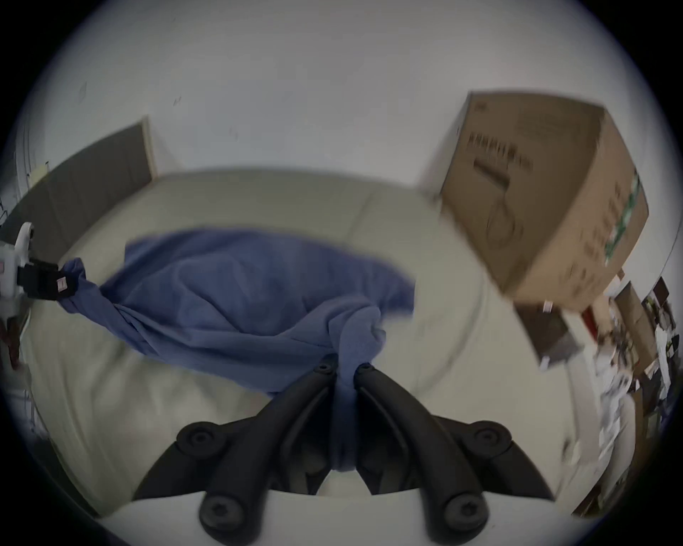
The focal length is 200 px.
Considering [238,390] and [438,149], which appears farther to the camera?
[438,149]

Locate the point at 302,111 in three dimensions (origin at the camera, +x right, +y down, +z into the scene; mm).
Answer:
(-150, -619, 599)

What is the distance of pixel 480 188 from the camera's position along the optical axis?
482 mm

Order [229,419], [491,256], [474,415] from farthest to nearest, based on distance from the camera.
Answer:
[491,256] → [474,415] → [229,419]

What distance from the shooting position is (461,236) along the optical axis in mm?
487

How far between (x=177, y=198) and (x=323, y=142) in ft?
1.871

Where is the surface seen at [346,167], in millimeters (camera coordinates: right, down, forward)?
(22, -434, 759)

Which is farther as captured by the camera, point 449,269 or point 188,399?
point 449,269

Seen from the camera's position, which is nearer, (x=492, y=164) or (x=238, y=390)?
(x=238, y=390)

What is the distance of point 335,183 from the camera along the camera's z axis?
0.607 meters

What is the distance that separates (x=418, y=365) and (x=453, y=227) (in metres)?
0.443

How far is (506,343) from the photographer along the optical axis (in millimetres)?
258

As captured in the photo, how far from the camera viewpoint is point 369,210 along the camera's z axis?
49.6cm

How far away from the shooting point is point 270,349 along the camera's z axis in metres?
0.170

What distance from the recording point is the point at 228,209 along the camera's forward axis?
1.407ft

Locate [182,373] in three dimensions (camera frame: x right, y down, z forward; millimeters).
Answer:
(-188, 119, 170)

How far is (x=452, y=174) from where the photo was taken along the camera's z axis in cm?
66.7

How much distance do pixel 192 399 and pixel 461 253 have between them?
0.555 metres

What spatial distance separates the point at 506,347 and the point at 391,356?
0.722ft

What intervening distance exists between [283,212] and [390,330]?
1.133 feet

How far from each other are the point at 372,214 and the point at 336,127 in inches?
17.92

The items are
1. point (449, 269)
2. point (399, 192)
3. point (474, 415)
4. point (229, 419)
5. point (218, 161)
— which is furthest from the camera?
point (218, 161)

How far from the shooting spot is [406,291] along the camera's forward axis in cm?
27.0
